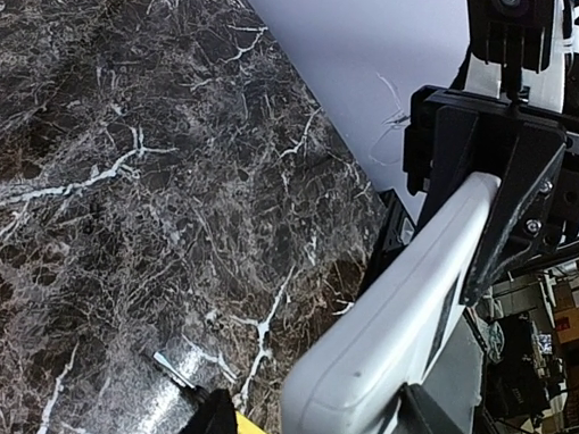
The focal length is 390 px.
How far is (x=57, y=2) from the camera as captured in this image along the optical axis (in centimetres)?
31.4

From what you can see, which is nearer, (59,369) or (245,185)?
(59,369)

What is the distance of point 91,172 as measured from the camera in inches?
12.06

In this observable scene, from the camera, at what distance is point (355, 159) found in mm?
714

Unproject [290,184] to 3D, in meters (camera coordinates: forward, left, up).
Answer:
(0.525, -0.002, 0.044)

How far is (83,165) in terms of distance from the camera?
0.990ft

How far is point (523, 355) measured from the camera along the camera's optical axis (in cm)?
292.3

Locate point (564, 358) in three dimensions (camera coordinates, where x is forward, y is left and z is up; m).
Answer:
(3.700, -3.296, -1.770)

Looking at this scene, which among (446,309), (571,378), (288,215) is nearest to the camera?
(446,309)

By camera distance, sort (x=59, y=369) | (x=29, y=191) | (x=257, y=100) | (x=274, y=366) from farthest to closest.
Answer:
1. (x=257, y=100)
2. (x=274, y=366)
3. (x=29, y=191)
4. (x=59, y=369)

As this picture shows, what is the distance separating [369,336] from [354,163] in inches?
25.44

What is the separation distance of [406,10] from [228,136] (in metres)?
0.405

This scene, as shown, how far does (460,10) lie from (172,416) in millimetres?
702

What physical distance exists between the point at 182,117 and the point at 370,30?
0.416 meters

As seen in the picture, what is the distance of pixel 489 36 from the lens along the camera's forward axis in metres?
0.128

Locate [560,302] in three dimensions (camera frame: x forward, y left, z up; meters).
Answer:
(3.685, -3.103, -1.035)

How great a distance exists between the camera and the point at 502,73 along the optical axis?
148mm

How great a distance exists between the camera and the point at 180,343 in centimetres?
31.9

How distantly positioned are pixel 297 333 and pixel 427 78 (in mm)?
501

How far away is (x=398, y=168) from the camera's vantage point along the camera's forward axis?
0.770 m

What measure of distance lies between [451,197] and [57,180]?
288 mm

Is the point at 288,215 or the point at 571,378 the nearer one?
the point at 288,215

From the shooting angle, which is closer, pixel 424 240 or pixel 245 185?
pixel 424 240
